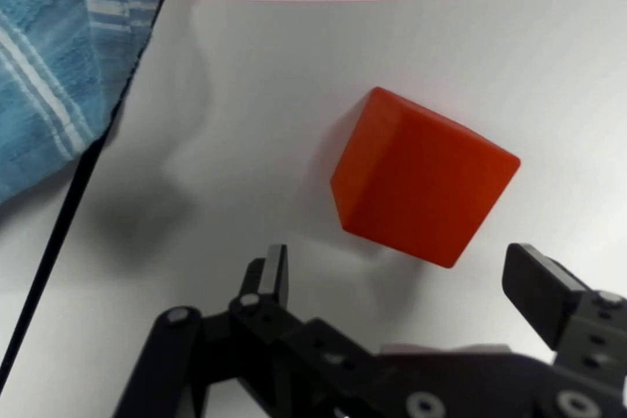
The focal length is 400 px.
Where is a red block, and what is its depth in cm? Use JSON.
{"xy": [424, 180], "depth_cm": 14.0}
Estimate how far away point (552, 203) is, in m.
0.204
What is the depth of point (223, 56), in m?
0.165
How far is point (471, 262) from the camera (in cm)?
21.6
